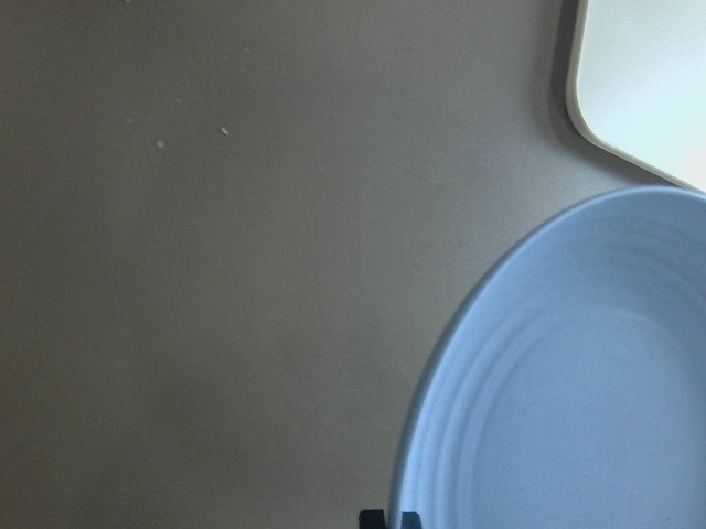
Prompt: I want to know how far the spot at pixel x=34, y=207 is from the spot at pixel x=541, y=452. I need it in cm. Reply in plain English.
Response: Looks like 21.2 centimeters.

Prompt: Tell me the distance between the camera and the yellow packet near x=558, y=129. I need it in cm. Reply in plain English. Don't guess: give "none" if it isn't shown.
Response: none

